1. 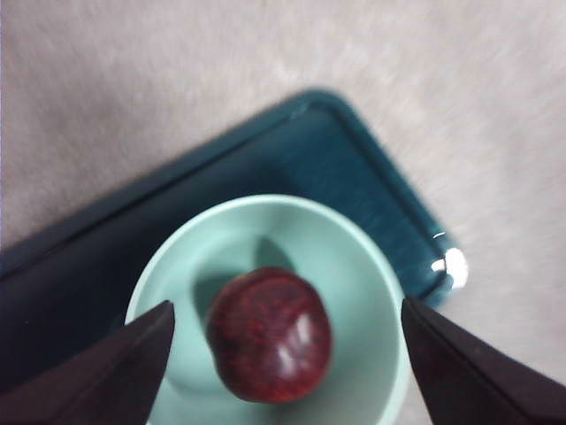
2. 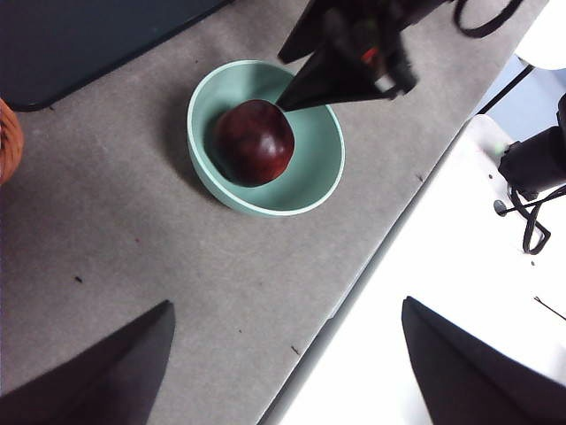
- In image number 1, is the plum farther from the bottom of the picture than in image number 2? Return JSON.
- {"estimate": "no"}
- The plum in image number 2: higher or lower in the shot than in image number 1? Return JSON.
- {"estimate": "higher"}
